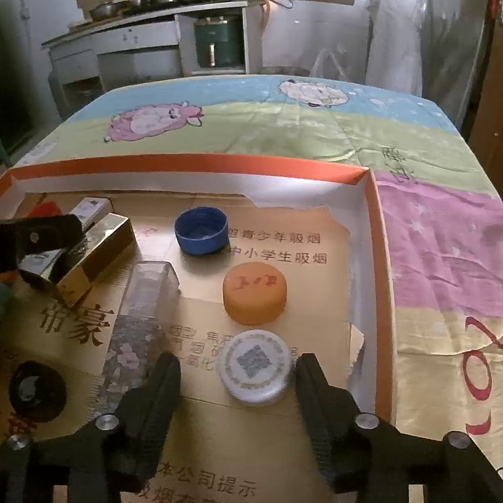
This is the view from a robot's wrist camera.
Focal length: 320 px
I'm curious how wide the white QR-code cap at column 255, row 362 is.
1.1 inches.
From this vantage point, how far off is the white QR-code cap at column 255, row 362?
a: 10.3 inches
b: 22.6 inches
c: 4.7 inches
c
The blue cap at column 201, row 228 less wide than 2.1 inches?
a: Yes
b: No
a
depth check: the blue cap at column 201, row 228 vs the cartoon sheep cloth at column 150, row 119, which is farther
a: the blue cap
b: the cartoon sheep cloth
b
